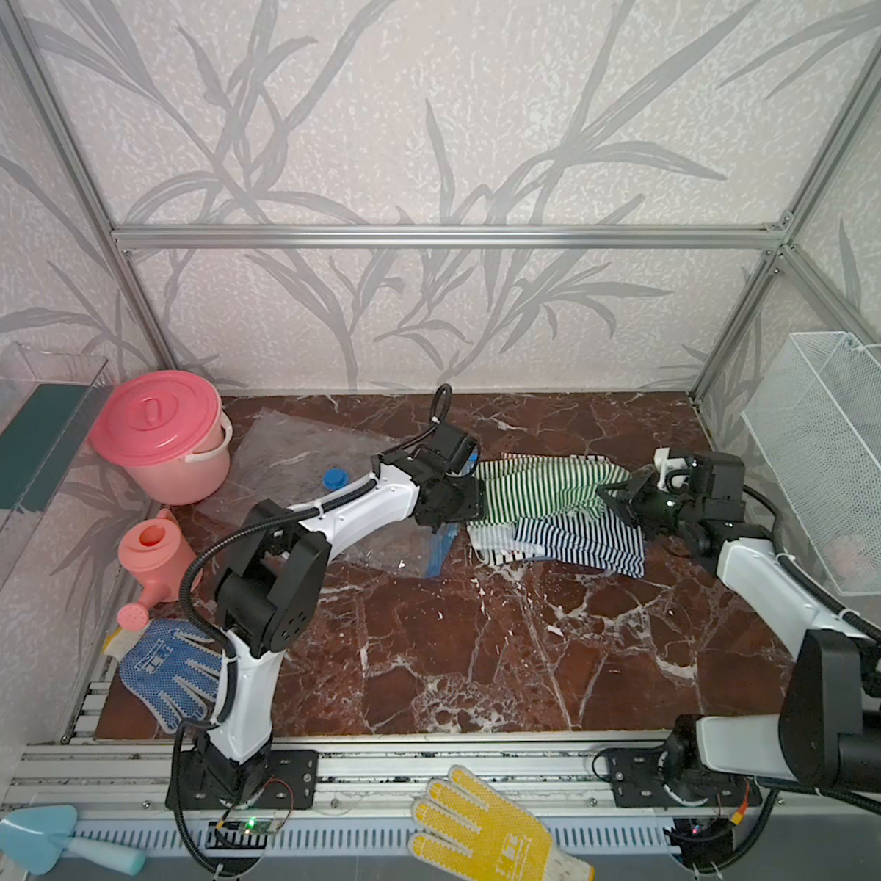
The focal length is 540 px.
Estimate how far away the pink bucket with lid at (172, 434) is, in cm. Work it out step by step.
Physical size ≈ 22.5 cm
Opposite edges: (131, 483), (212, 386)
Size in the image = sqrt((212 - 131)^2 + (483 - 386)^2) = 126 px
Depth = focal length * physical size / size in the image = 540 * 22.5 / 126 = 96.4 cm
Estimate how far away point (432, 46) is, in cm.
76.6
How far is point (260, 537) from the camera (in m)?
0.532
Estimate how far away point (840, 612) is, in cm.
47.5
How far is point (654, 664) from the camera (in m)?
0.854
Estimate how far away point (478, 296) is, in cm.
108.8
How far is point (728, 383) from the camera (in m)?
1.177
